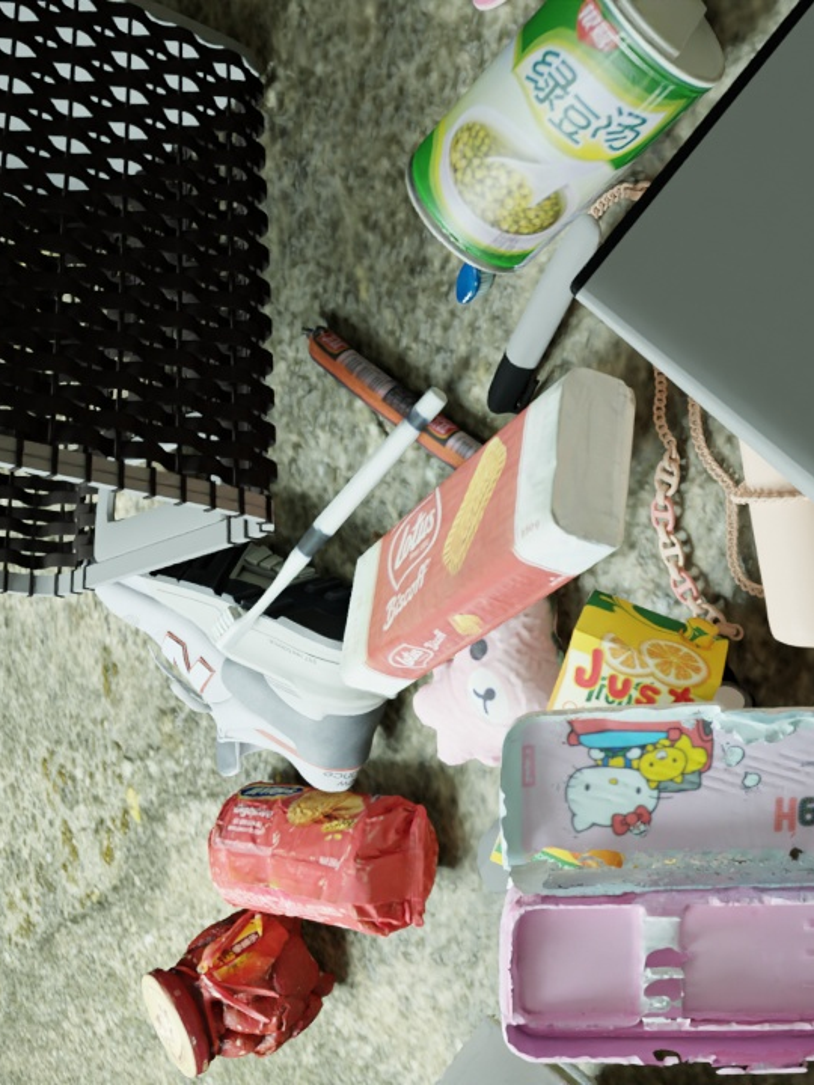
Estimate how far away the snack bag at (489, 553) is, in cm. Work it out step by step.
Opposite edges: (343, 678), (634, 422)
Physical size parallel to the image plane ≈ 17.5 cm
Size in the image = sqrt((634 - 343)^2 + (678 - 422)^2) = 388 px
Focal length ≈ 1380 px
Depth = focal length * physical size / size in the image = 1380 * 17.5 / 388 = 62.2 cm
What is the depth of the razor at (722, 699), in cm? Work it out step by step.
Opposite edges: (479, 872), (733, 680)
Physical size parallel to the image plane ≈ 14.4 cm
Size in the image = sqrt((733 - 479)^2 + (872 - 680)^2) = 318 px
Depth = focal length * physical size / size in the image = 1380 * 14.4 / 318 = 62.5 cm
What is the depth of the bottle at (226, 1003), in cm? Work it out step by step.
Opposite edges: (159, 1037), (309, 949)
Physical size parallel to the image plane ≈ 11.0 cm
Size in the image = sqrt((309 - 159)^2 + (1037 - 949)^2) = 174 px
Depth = focal length * physical size / size in the image = 1380 * 11.0 / 174 = 87.2 cm
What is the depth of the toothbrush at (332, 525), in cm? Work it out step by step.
Opposite edges: (442, 392), (219, 648)
Physical size parallel to the image plane ≈ 17.1 cm
Size in the image = sqrt((442 - 219)^2 + (648 - 392)^2) = 340 px
Depth = focal length * physical size / size in the image = 1380 * 17.1 / 340 = 69.4 cm
